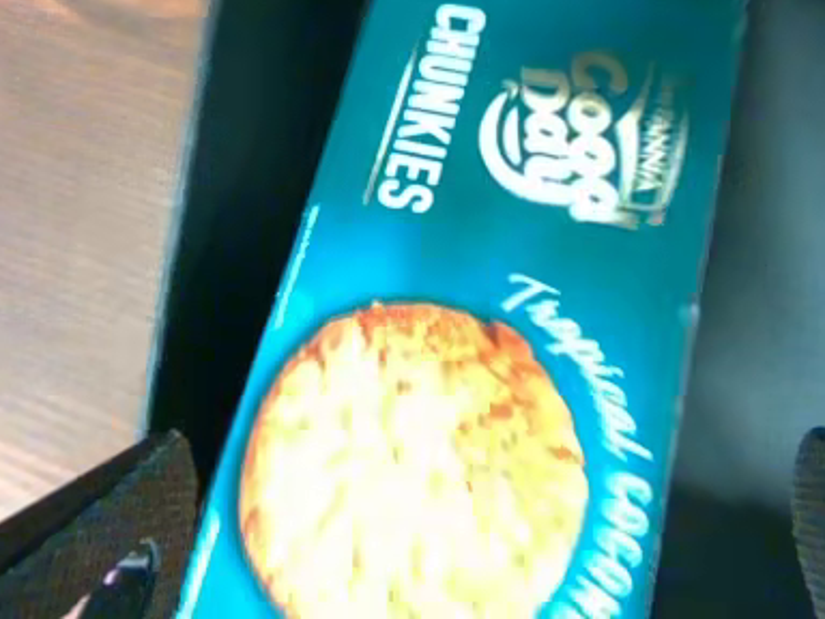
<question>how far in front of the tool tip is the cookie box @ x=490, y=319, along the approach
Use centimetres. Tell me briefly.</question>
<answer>Still 4.0 centimeters.</answer>
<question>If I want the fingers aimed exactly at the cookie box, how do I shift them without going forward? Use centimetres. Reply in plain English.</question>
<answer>0.1 centimeters to the right and 0.2 centimeters up, then it's aligned.</answer>
